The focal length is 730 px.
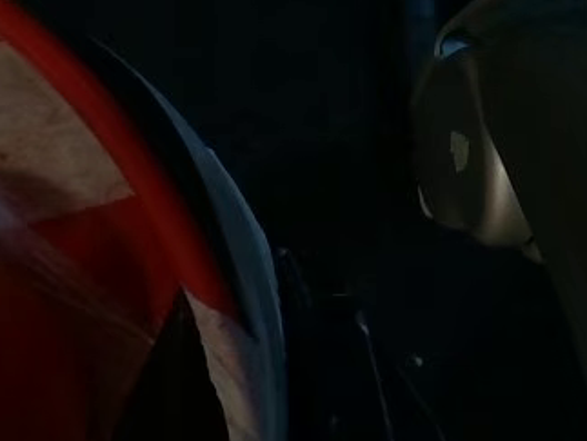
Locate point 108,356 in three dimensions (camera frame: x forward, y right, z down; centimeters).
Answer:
(12.2, -3.2, 2.3)

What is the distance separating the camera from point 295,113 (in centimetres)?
49.8

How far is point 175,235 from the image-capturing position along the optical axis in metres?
0.070

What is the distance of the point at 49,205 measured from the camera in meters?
0.118

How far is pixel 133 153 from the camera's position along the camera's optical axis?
0.067 meters

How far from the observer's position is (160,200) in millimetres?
69

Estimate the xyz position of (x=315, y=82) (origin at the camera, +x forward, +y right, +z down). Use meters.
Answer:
(0.493, 0.014, -0.093)

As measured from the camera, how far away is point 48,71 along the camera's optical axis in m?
0.065

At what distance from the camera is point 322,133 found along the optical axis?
19.41 inches

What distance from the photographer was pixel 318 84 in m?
0.492

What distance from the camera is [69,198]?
0.116 meters

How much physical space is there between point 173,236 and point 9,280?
0.057 metres

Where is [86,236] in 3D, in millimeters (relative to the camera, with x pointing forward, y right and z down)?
(118, -34, 3)
